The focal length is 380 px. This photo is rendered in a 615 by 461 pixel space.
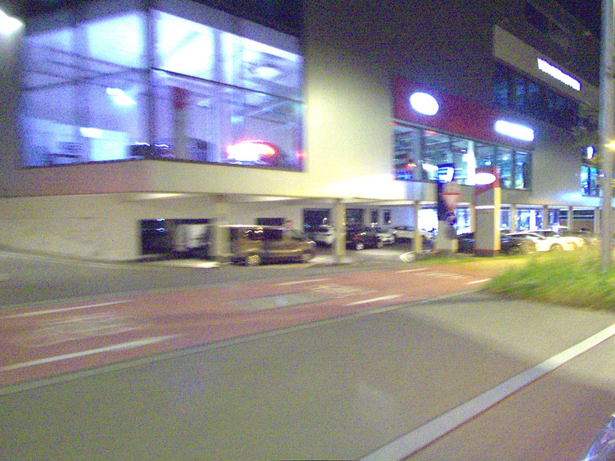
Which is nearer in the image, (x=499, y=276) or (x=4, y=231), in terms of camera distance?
(x=499, y=276)

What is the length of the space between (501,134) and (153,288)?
25.5 metres

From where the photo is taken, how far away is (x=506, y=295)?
311 inches

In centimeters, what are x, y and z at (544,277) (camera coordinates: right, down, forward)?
(560, 106, 888)

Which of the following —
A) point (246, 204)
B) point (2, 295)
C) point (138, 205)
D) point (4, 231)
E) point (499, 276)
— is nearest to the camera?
point (2, 295)

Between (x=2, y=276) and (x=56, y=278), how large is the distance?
139cm

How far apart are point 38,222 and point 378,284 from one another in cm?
1853

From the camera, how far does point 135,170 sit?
1266cm

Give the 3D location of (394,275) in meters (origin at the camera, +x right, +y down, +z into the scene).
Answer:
(2.33, 1.15, 10.12)

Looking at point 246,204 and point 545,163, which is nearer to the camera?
point 246,204

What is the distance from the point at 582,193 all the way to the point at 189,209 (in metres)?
35.8

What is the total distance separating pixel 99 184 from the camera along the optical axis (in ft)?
43.7

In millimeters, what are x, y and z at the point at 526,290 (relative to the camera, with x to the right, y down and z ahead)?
(4655, 1222, 7994)

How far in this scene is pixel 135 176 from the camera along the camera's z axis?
12.7m

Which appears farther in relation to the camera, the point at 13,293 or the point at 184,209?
the point at 184,209

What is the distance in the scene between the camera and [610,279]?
7905 millimetres

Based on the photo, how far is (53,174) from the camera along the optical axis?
552 inches

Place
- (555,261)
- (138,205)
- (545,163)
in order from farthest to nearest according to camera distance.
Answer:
(545,163)
(138,205)
(555,261)

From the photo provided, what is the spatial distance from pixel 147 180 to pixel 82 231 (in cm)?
1082

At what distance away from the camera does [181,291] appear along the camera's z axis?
7412mm

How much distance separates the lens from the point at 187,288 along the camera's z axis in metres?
7.62

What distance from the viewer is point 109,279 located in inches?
347

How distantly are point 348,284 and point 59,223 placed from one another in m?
17.9
